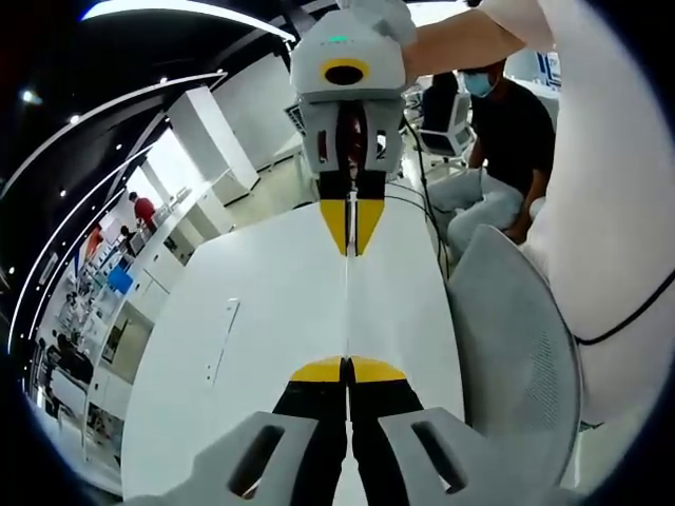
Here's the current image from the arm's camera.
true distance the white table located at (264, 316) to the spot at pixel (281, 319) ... 2.4 inches
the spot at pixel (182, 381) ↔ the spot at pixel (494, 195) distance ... 51.7 inches
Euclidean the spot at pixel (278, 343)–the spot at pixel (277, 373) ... 3.1 inches
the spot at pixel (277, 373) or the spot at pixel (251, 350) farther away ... The spot at pixel (251, 350)
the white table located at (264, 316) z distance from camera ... 21.8 inches
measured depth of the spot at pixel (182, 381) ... 18.6 inches
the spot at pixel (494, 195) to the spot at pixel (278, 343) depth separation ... 10.4 inches
